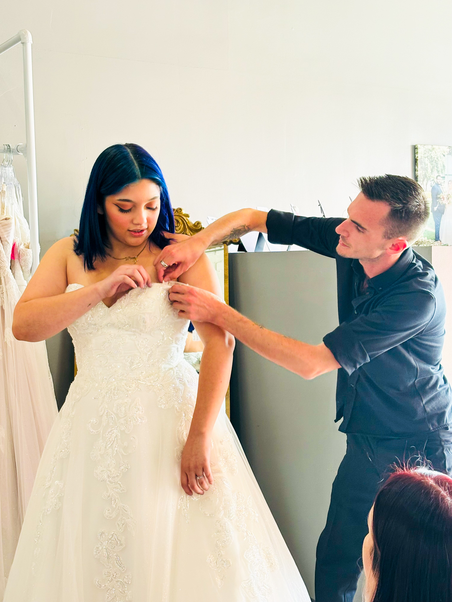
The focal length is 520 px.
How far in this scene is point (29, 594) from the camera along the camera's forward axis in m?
1.15

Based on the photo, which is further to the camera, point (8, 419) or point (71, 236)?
point (8, 419)

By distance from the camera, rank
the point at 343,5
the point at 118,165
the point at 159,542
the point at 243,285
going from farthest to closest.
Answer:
1. the point at 343,5
2. the point at 243,285
3. the point at 118,165
4. the point at 159,542

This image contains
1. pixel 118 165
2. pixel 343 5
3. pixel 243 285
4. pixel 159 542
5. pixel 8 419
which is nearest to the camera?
pixel 159 542

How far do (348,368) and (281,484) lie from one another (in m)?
0.97

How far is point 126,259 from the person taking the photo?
1.44m

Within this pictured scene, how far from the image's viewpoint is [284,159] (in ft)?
8.80

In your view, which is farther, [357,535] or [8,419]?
[8,419]

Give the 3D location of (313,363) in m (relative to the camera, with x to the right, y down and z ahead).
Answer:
(0.22, 0.16, 1.33)

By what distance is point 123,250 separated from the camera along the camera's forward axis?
4.77 ft

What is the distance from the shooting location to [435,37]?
296 centimetres

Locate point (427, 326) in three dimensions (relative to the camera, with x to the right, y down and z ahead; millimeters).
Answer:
(520, 66, 1339)

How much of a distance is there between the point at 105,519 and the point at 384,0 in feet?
9.69

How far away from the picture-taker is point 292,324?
2010 millimetres

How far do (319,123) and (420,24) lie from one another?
0.88 m

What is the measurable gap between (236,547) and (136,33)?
2191 mm

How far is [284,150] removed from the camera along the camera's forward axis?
2682 mm

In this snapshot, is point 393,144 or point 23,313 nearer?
point 23,313

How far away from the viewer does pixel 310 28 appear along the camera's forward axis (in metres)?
2.71

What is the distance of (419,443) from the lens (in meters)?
1.40

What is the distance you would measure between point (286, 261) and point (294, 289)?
0.12m

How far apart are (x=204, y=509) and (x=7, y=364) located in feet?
3.35

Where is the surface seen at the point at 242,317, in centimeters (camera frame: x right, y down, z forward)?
(4, 4, 137)
